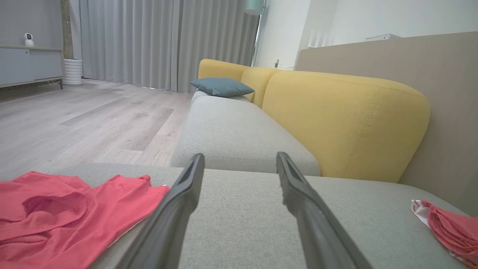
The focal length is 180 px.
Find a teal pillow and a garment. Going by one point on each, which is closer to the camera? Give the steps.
Teal pillow: pixel (223, 87), depth ~ 167.3 cm
Garment: pixel (65, 219), depth ~ 23.3 cm
Depths: 23.3 < 167.3
Closer: garment
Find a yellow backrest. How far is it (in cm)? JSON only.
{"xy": [356, 118], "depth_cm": 63.2}
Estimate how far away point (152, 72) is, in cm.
333.8
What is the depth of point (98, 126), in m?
1.431
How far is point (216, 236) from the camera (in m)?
0.266
